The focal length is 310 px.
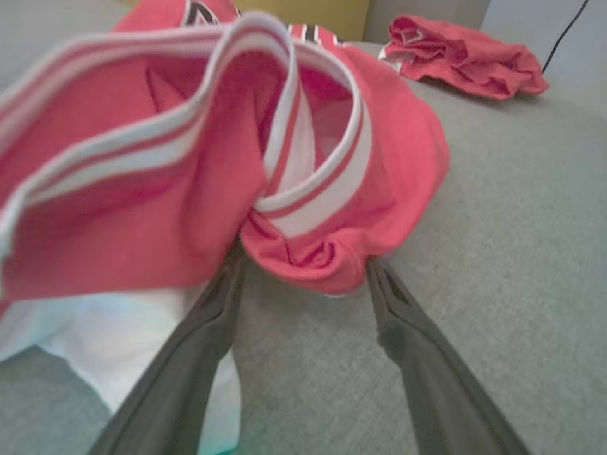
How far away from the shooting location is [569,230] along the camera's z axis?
18.4 centimetres

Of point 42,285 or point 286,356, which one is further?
point 286,356

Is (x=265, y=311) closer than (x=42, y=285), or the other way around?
(x=42, y=285)

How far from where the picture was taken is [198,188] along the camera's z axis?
0.315 feet

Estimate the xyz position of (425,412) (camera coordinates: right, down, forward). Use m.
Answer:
(0.026, 0.039, 0.062)

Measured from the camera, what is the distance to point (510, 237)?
0.166 metres

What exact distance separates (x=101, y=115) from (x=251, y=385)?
0.091m

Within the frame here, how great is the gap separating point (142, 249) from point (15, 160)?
1.46 inches

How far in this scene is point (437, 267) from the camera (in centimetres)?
14.0

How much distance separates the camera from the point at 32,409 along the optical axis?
80 millimetres

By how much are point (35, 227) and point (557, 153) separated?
34.3cm

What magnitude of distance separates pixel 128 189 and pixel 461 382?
0.093 meters

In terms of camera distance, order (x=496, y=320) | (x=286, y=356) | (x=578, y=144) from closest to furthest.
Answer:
(x=286, y=356) < (x=496, y=320) < (x=578, y=144)

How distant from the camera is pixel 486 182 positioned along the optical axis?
0.655 feet

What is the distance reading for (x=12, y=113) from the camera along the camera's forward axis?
73 millimetres

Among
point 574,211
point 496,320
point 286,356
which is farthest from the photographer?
point 574,211

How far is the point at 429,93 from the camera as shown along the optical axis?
302 millimetres

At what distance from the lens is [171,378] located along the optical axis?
0.062m

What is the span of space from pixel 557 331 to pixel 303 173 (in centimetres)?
13.1

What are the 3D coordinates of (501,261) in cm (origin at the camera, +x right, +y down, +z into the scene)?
(9.9, 1.7, 15.1)

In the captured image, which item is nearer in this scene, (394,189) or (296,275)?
(296,275)

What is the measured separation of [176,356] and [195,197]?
0.048 metres

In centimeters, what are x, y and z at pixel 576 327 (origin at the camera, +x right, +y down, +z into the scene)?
(12.5, 4.5, 13.4)
